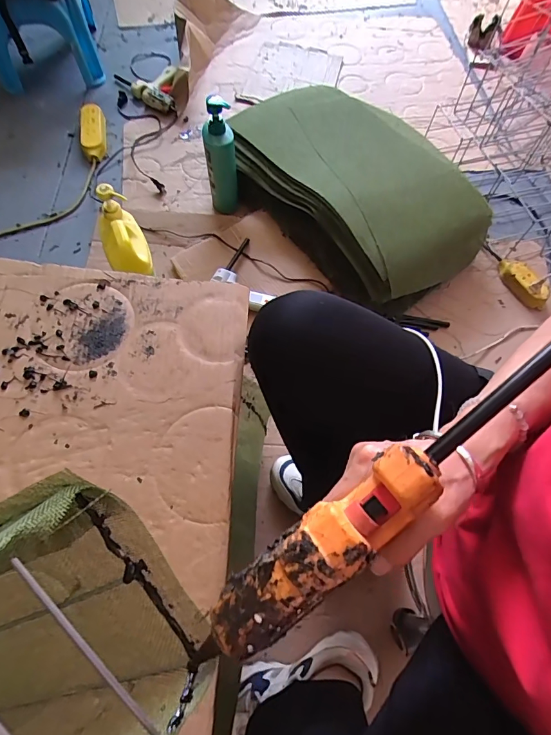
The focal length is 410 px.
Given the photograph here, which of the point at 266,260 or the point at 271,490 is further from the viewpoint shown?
the point at 266,260

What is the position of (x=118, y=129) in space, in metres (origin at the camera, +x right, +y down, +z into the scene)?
(-0.436, -0.659, 1.134)

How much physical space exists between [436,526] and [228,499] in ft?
0.73

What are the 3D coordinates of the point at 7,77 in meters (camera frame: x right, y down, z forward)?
(-0.723, -0.782, 1.103)

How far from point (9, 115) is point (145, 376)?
41.85 inches

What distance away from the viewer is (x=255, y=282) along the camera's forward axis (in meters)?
0.92

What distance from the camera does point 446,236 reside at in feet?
2.86

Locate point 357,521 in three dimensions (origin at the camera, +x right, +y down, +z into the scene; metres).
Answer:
(0.047, 0.088, 0.233)

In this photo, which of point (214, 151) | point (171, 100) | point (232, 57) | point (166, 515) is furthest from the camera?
point (232, 57)

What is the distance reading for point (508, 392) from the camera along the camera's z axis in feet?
0.77

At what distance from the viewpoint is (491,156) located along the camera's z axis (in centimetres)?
105.8

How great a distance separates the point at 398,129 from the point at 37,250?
91.5 cm

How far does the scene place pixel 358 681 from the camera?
0.54m

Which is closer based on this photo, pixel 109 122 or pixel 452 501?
pixel 452 501

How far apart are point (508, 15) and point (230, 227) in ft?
3.95

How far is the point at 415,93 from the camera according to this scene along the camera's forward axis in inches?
49.53

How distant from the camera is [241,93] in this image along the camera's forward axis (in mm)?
1210

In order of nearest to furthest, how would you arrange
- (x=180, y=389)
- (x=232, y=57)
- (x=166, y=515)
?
(x=166, y=515)
(x=180, y=389)
(x=232, y=57)

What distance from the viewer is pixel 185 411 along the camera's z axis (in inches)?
17.69

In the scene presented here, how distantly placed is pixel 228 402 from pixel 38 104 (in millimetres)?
1209

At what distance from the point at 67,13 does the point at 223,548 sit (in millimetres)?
1377

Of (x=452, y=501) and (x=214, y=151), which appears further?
(x=214, y=151)

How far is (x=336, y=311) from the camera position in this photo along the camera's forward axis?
41.0 cm
